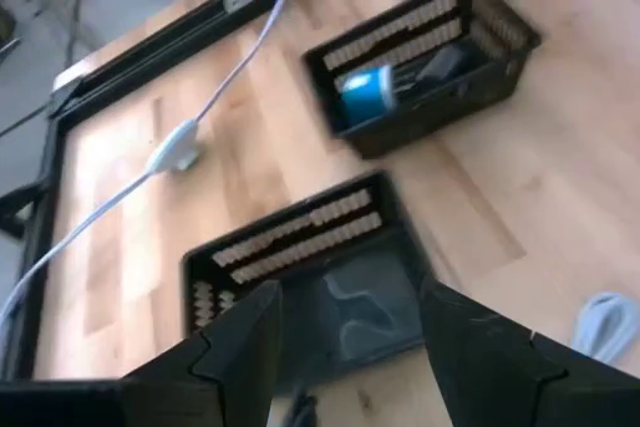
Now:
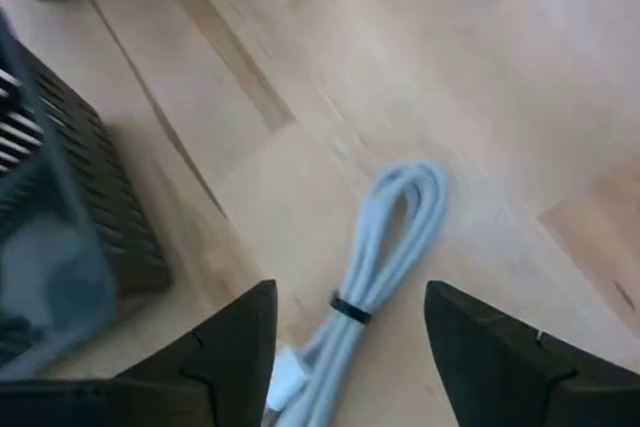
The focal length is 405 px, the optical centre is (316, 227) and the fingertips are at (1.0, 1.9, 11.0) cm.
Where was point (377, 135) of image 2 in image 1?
[589, 276]
